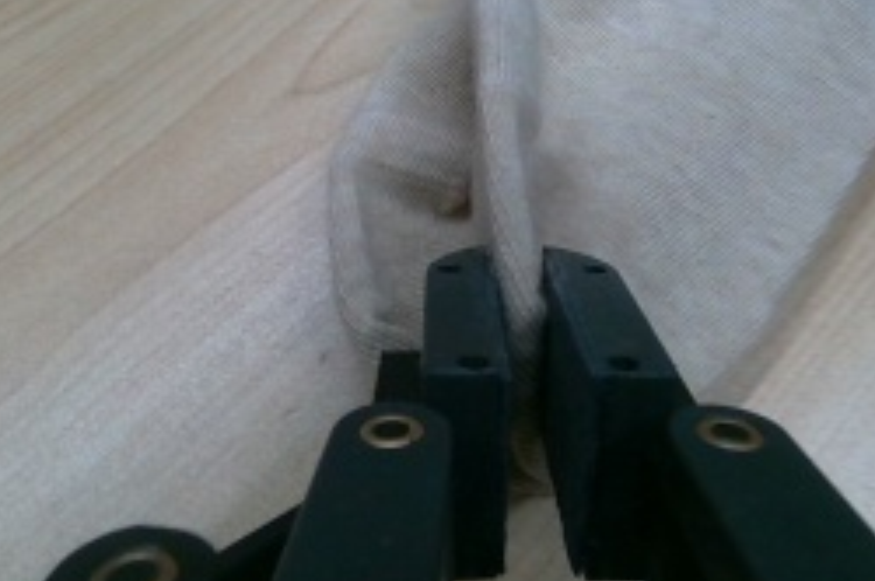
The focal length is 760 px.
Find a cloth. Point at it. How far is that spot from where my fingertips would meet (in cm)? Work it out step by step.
Where the fingertips would meet: pixel (506, 320), depth ~ 11.4 cm
Cloth: pixel (635, 113), depth ~ 13.1 cm
Forward = object depth - fingertip depth = 13.1 - 11.4 = 1.7 cm
Right of the fingertips ~ 2.4 cm
Down from the fingertips ~ -3.5 cm
Distance = sqrt(forward**2 + right**2 + down**2) = sqrt(1.7**2 + 2.4**2 + (-3.5)**2) = 4.6 cm
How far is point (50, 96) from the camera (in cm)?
14.3
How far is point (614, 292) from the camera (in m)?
0.091
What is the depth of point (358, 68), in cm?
14.7
